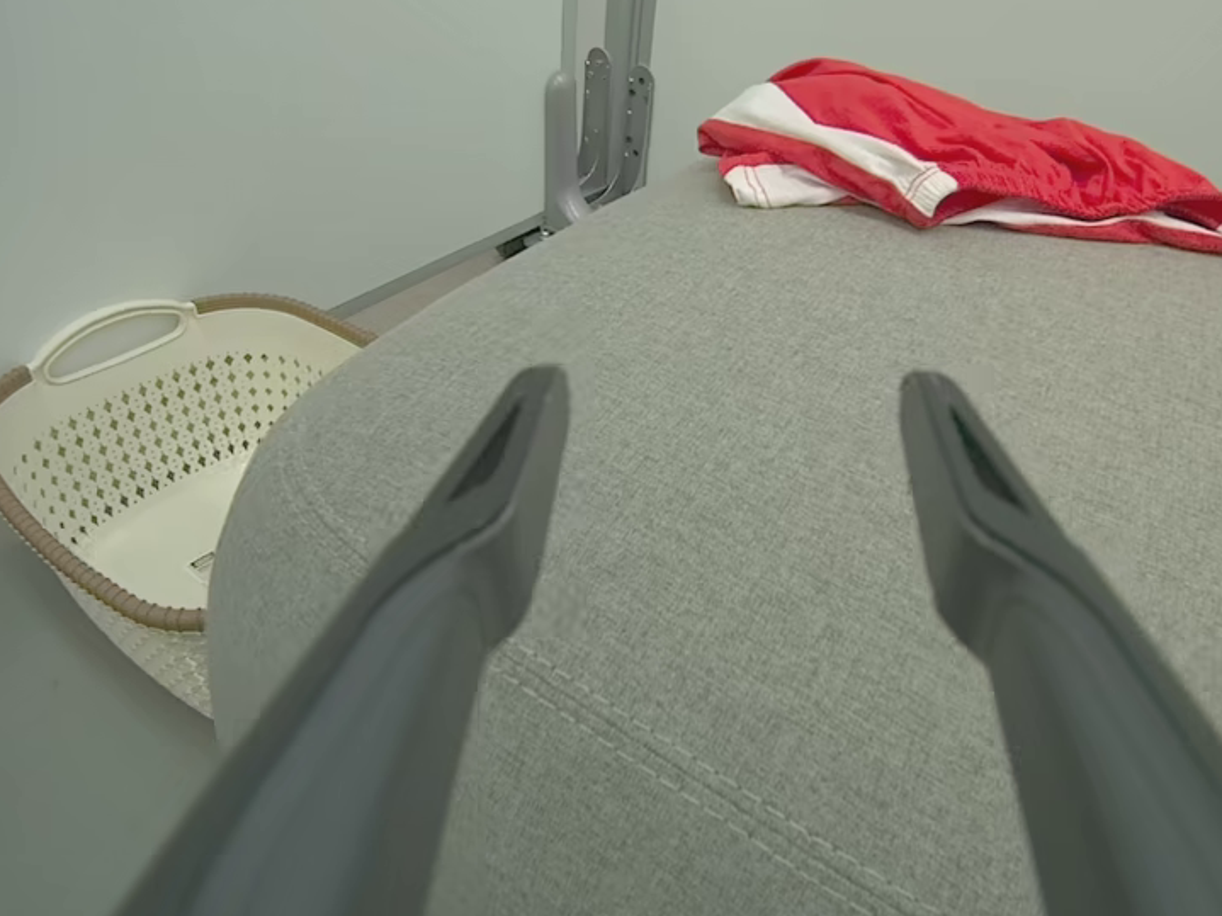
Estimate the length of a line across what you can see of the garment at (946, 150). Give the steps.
True size ≈ 27.6 cm
Opposite edges: (705, 122), (1209, 182)
Apparent size = sqrt((1209 - 705)^2 + (182 - 122)^2) = 508 px
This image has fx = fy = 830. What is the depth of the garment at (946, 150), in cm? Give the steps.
Distance = focal length * true size / apparent size = 830 * 27.6 / 508 = 45.1 cm
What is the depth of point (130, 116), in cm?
56.4
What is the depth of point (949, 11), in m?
0.822
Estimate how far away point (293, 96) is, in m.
0.664
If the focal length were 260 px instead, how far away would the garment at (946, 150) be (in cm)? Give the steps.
Distance = focal length * true size / apparent size = 260 * 27.6 / 508 = 14.1 cm
